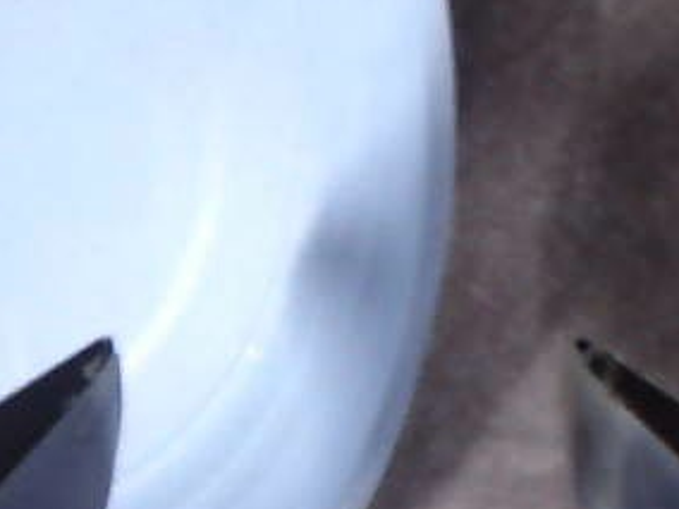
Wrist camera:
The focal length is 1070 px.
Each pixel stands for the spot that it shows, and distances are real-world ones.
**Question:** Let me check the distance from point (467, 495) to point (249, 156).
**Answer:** around 57 millimetres

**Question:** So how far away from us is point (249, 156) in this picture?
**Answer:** around 155 millimetres

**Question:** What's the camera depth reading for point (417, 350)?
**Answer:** around 128 millimetres

